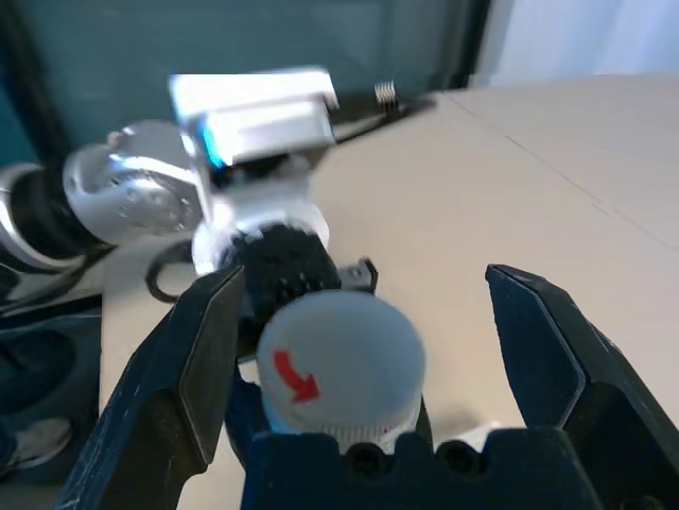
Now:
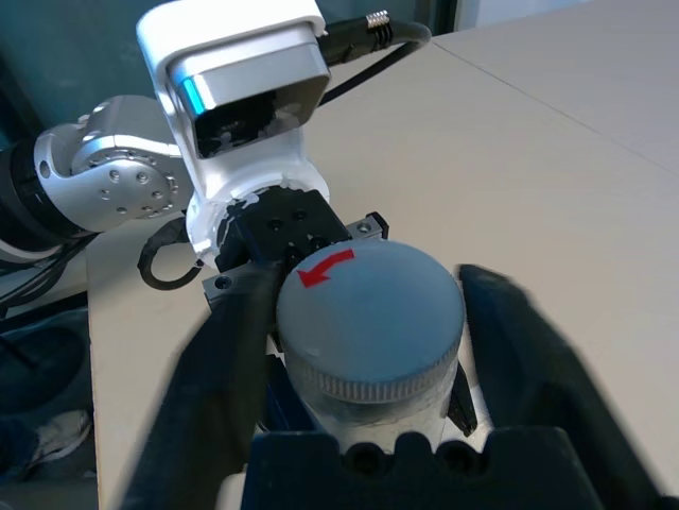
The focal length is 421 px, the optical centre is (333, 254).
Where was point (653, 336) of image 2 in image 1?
hidden
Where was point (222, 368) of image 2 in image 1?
on the gripper
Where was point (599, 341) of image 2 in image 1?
hidden
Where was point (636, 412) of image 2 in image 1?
hidden
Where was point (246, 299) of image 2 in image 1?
on the gripper
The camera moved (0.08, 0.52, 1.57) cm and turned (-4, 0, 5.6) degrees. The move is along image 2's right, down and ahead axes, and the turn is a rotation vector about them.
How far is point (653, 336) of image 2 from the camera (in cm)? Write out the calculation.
Match in image 1: hidden, so can't triangulate
Estimated depth ≈ 31.3 cm
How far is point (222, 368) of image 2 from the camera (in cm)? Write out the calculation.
Match in image 1: it moves with the camera, so can't triangulate
Estimated depth ≈ 8.0 cm
